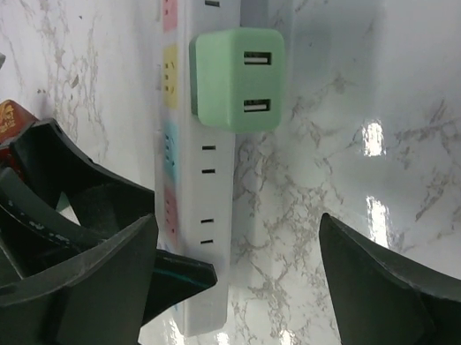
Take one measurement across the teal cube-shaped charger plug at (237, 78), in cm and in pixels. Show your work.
Physical size ≈ 3.9 cm
Edge pixels: (237, 28), (237, 132)
Apparent size = 132 - 28 = 104 px
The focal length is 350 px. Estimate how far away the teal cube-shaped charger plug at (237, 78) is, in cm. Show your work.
Depth = focal length * physical size / apparent size = 350 * 3.9 / 104 = 13.1 cm
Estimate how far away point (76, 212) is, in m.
0.248
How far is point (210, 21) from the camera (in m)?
0.165
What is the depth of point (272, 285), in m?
0.229
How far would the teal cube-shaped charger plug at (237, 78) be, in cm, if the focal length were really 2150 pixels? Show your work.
Depth = focal length * physical size / apparent size = 2150 * 3.9 / 104 = 80.6 cm
